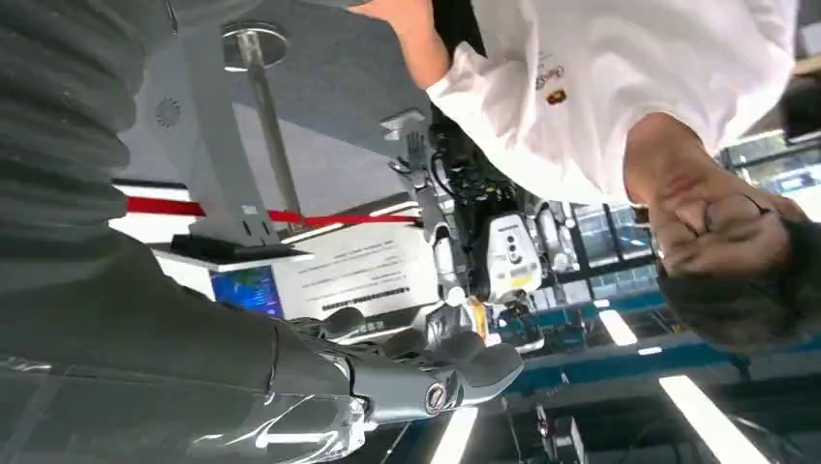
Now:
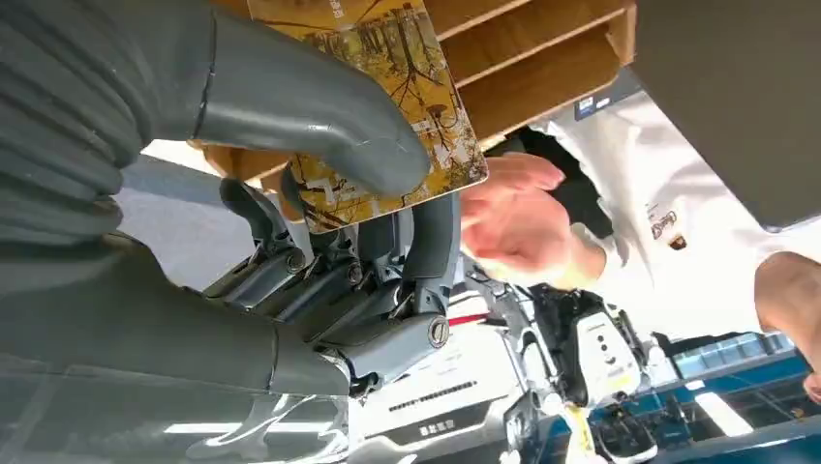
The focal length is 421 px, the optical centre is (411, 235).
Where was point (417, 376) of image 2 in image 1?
[352, 279]
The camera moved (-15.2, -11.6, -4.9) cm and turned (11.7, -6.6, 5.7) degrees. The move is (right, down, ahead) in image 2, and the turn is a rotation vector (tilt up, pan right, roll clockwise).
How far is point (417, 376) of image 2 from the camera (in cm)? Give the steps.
Same point in image 1: (352, 279)
Lens distortion: small
Without the rotation = (352, 279) rotated by (-11.7, 6.6, -5.7) degrees = (409, 372)
Parallax in x = 409 - 417 = -8 px, too small to triangulate
Estimated depth ≈ 777.8 cm
